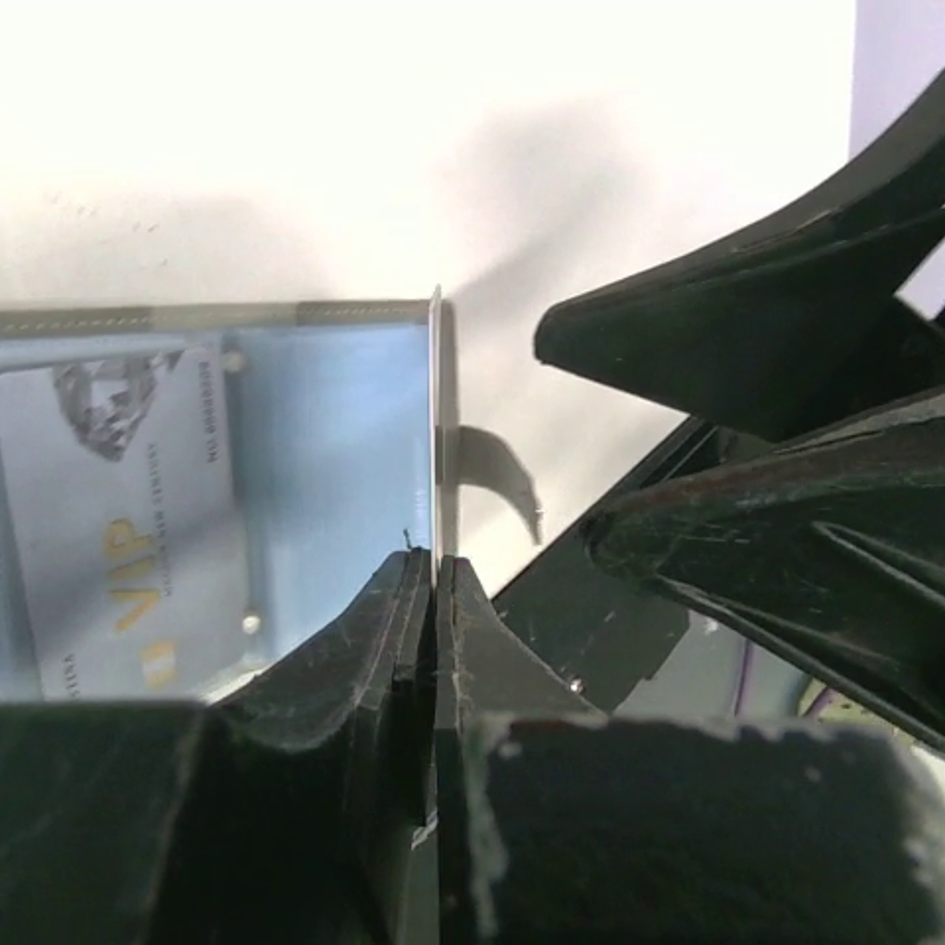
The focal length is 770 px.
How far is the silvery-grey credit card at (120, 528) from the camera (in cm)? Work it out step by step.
Real size ≈ 5.5 cm
Endpoints: (15, 543), (239, 513)
Size in pixels = √((239 - 15)² + (543 - 513)²) = 226 px
Depth = focal length · real size / size in pixels = 770 · 5.5 / 226 = 18.7 cm
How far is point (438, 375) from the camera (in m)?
0.255
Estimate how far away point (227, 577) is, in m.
0.203
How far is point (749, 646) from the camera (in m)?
0.578
